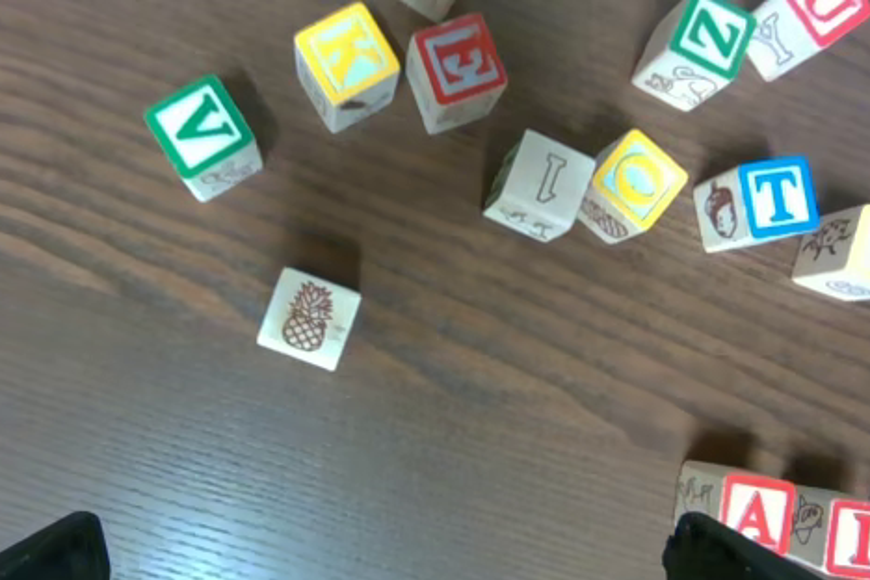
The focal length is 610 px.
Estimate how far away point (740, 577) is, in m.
0.072
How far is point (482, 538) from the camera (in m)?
0.250
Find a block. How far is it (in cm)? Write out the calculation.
Location: (197, 123)
Opposite edges: (177, 91), (233, 185)
Size in the image = sqrt((233 - 177)^2 + (185 - 91)^2) = 109 px
Physical size ≈ 3.9 cm
Depth = focal length * physical size / size in the image = 610 * 3.9 / 109 = 21.8 cm
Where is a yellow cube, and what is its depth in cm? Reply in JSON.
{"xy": [857, 263], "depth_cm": 23.8}
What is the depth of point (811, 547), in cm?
23.9
